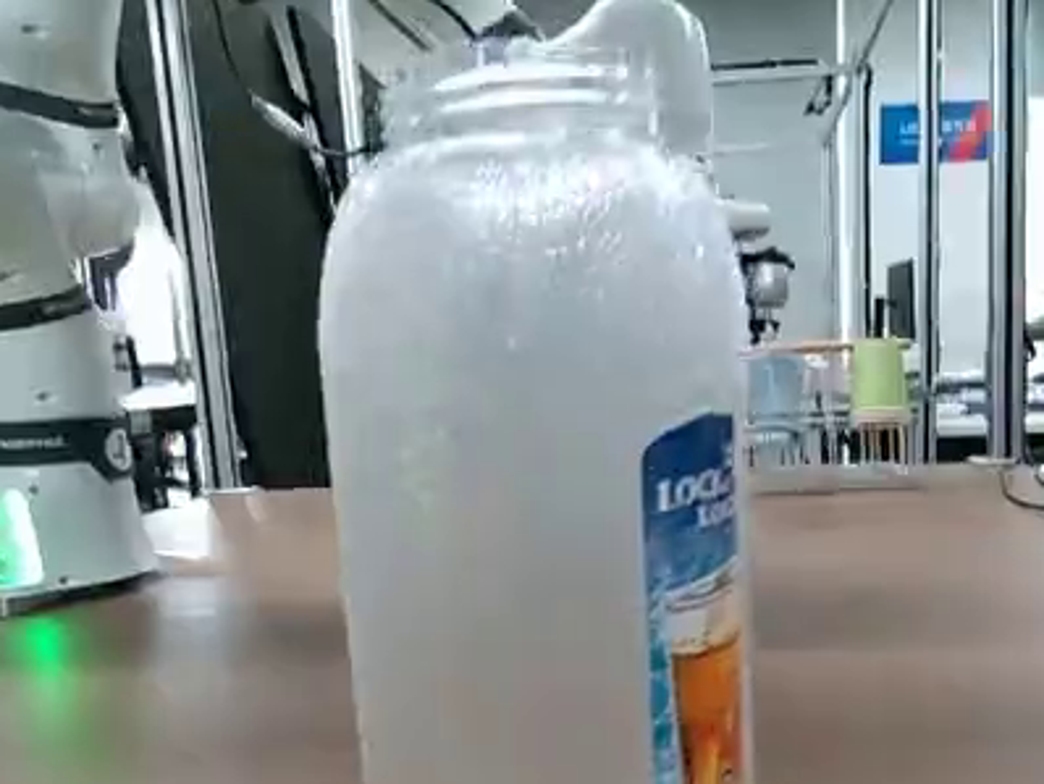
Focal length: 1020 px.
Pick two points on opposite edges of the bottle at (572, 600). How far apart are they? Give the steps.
Real size ≈ 8.2 cm
Opposite edges: (347, 606), (746, 597)
Size in the image = √((746 - 347)² + (606 - 597)²) = 399 px
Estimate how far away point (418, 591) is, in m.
0.192
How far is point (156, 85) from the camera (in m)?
1.441
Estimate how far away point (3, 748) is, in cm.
52.2
